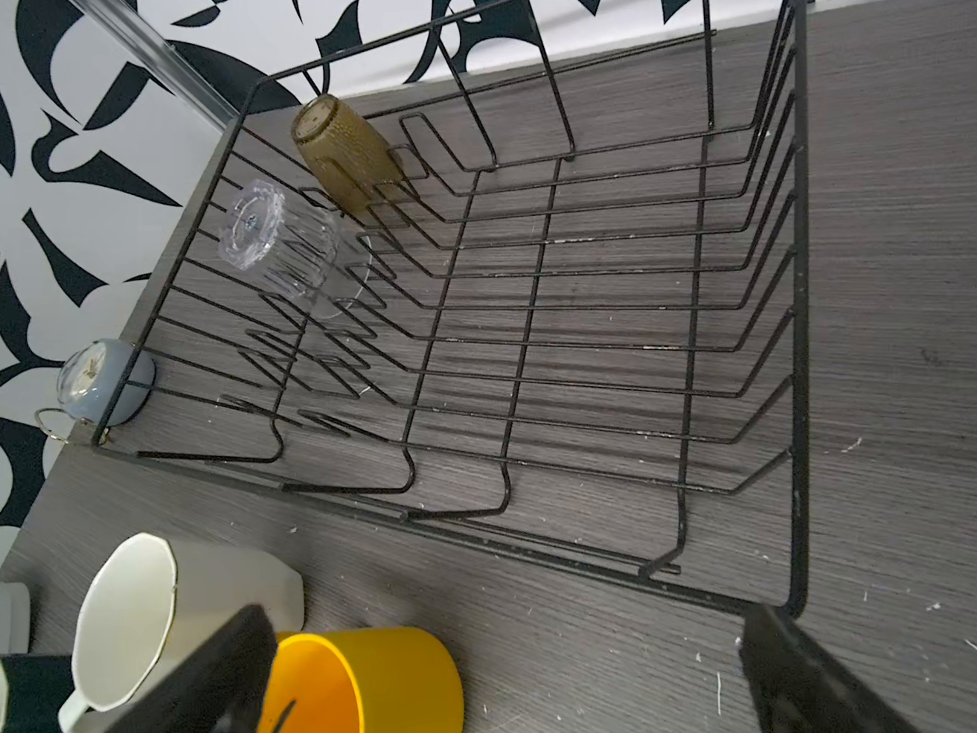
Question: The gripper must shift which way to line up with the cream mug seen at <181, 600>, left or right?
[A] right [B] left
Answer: B

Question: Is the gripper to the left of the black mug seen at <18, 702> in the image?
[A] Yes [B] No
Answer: B

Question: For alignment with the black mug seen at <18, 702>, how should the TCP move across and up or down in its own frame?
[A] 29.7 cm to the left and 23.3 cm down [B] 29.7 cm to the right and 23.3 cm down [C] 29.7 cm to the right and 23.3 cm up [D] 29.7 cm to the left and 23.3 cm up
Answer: A

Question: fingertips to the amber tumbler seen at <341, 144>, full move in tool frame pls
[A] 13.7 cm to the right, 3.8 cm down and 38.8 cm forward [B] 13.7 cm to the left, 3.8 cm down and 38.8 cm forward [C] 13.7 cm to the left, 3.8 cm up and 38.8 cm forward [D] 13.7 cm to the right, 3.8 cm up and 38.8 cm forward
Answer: C

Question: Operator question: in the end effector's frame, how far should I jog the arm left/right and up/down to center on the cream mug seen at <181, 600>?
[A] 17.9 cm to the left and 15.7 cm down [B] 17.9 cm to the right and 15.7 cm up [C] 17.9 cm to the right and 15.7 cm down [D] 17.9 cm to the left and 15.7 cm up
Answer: A

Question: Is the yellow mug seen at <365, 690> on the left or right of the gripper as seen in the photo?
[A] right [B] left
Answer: B

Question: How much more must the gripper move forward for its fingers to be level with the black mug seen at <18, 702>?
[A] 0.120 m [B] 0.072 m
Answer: A

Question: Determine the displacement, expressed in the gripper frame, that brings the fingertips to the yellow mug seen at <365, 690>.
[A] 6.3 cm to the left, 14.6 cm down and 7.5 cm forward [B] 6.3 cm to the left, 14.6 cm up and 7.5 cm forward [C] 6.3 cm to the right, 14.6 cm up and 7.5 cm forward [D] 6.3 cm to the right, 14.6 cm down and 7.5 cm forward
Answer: A

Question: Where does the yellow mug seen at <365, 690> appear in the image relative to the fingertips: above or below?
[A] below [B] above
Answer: A

